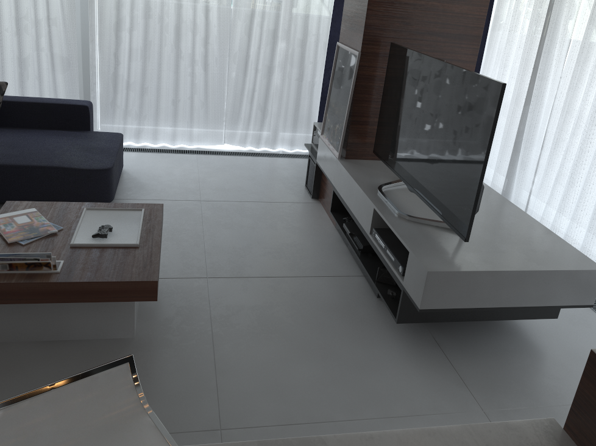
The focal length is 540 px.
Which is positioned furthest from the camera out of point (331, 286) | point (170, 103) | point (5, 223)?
point (170, 103)

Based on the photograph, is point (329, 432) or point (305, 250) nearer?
point (329, 432)

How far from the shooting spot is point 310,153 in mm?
4221

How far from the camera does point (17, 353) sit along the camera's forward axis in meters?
2.30

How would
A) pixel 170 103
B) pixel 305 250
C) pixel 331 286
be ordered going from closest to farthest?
pixel 331 286 < pixel 305 250 < pixel 170 103

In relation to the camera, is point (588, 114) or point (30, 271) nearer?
point (30, 271)

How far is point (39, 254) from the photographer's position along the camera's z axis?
226 centimetres

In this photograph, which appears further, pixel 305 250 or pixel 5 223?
pixel 305 250

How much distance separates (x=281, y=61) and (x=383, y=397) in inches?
133

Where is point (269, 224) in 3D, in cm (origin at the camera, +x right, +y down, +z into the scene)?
(-19, 1, 368)

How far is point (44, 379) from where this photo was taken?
86.3 inches

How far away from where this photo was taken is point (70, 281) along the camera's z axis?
7.26 ft

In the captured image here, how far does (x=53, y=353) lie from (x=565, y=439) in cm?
197

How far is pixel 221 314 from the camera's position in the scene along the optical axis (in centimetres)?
271

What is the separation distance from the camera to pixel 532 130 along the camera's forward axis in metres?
3.99

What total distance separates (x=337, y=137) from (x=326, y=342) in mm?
1506

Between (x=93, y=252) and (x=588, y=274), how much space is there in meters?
2.23

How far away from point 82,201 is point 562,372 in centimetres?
295

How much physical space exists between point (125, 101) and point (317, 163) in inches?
75.8

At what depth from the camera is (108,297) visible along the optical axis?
227 centimetres

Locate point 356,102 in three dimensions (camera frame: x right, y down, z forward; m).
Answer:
(0.37, -0.77, 3.38)

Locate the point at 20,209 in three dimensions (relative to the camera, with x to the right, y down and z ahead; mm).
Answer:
(-1414, -69, 2735)

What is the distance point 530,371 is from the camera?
2.58 m
